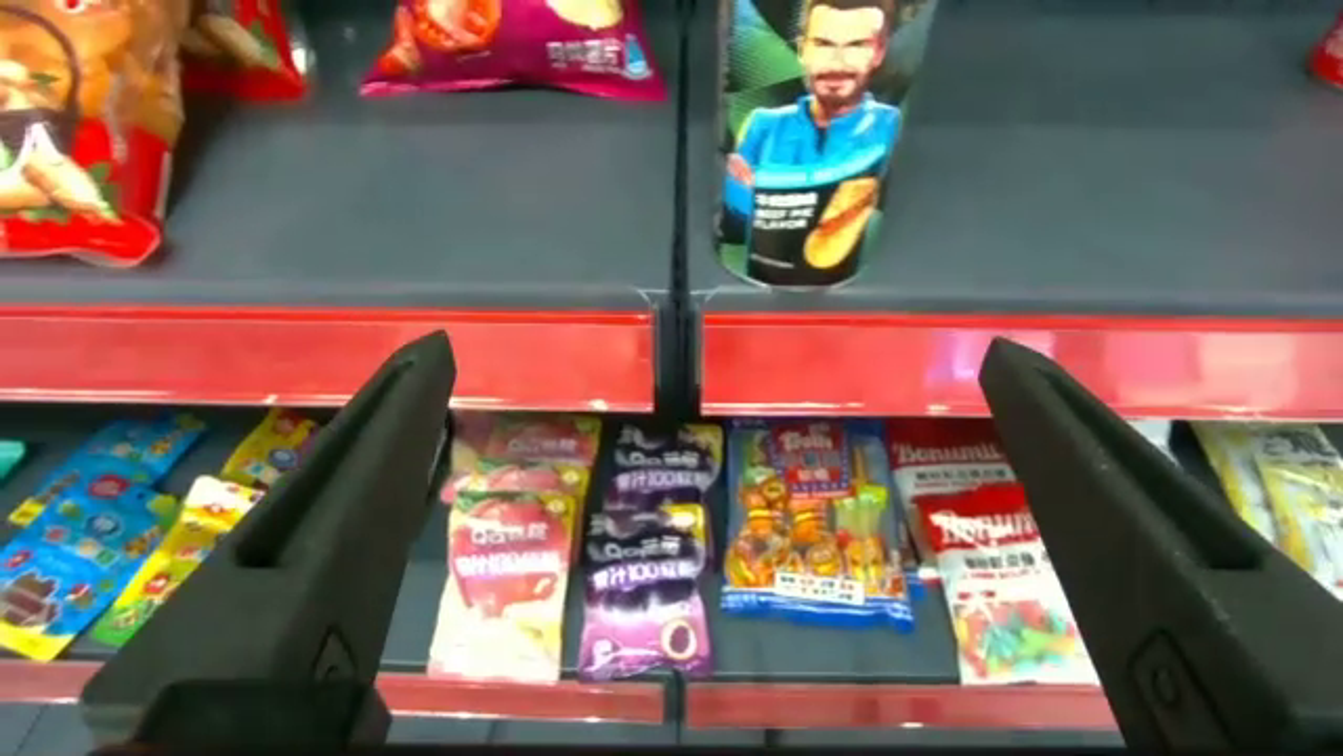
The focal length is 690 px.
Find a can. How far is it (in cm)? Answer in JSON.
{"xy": [823, 55], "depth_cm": 19.5}
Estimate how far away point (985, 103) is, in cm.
36.9
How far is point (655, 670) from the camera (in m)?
0.556
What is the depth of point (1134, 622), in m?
0.086
